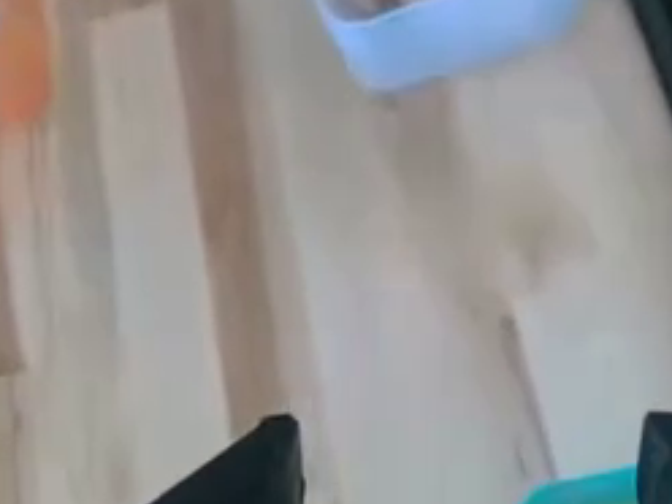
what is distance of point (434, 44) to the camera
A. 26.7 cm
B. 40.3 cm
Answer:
B
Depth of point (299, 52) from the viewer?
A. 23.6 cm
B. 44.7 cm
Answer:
B
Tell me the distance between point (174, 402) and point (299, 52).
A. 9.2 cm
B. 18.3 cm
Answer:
B
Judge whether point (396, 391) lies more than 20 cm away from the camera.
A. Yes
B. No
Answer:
A
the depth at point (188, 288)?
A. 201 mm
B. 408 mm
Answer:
B
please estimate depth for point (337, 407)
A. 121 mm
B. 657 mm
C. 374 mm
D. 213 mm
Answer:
C
